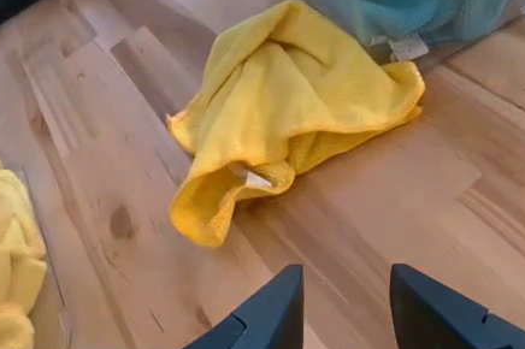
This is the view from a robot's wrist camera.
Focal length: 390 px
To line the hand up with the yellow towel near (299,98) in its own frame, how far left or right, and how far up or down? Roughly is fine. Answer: 2 cm left / 4 cm up.
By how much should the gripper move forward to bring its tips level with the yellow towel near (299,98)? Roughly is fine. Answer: 16 cm.
